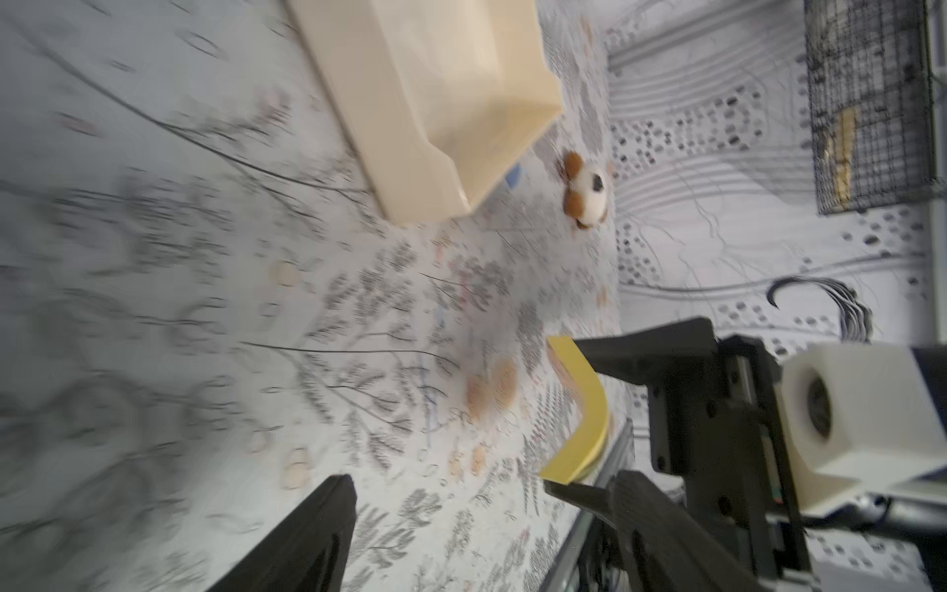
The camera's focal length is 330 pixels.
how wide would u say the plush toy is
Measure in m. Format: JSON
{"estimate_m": 0.050}

